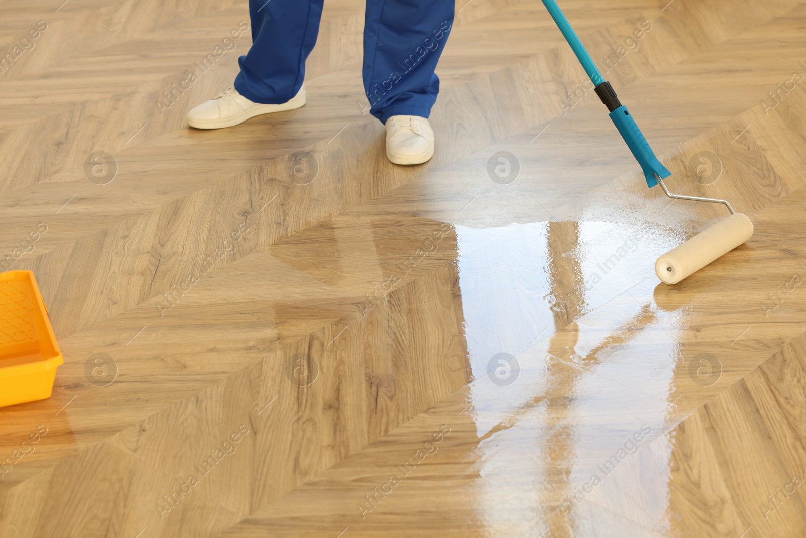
which one closer to camera, the roller sleeve at x=703, y=248 or the white sneaker at x=236, y=110?
Answer:
Out of the roller sleeve at x=703, y=248 and the white sneaker at x=236, y=110, closest to the camera is the roller sleeve.
Is the separation between the sneaker sole at x=247, y=114 and the camera under 1m?
Answer:
Nope.
Looking at this photo, is point x=686, y=104 farther from the camera than the teal roller handle at x=639, y=146?
Answer:
Yep.
Range to point x=716, y=272? Round it.
Answer:
Point x=716, y=272 sits 2.1m from the camera.
For the log: distance between the roller sleeve at x=703, y=248 and the sneaker sole at x=247, y=114? Round it.
Answer:
Between the roller sleeve at x=703, y=248 and the sneaker sole at x=247, y=114, the distance is 1.1m.
